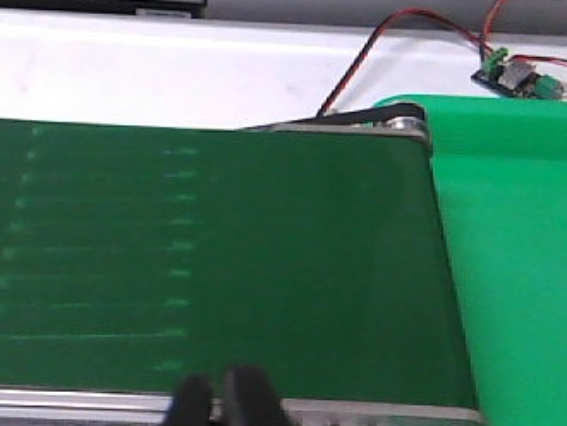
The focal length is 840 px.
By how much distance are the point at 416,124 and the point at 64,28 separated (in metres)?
0.26

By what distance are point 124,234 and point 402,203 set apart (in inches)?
4.99

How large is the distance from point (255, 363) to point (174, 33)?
306mm

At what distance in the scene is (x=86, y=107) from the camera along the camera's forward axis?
1.675ft

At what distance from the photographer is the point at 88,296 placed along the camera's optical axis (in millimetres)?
340

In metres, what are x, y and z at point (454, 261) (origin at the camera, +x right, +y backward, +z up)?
(0.090, -0.456, -0.026)

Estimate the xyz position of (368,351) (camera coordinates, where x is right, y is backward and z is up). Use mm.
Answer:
(33, -337, -54)

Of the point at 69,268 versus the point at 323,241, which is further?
the point at 323,241

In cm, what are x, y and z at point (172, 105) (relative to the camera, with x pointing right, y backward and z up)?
(-6.9, -52.0, 6.7)

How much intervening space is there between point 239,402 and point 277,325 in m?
0.24

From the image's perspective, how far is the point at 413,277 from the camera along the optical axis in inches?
14.30

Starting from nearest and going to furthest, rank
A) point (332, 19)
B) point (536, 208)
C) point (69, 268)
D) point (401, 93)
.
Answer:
point (69, 268), point (536, 208), point (401, 93), point (332, 19)

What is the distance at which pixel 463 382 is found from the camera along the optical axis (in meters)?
0.33

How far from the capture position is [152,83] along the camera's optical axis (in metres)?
0.53

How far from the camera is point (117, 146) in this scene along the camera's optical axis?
1.301 feet

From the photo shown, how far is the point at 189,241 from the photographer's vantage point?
14.36 inches

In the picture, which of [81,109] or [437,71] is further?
[437,71]

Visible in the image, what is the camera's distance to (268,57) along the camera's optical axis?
56.1 cm

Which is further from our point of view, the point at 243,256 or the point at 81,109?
the point at 81,109

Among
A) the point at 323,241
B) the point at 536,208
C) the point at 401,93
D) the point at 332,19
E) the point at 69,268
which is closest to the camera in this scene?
the point at 69,268

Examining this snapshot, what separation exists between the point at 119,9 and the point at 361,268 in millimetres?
309

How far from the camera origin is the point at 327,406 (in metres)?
0.32

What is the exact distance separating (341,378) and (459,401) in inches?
1.74
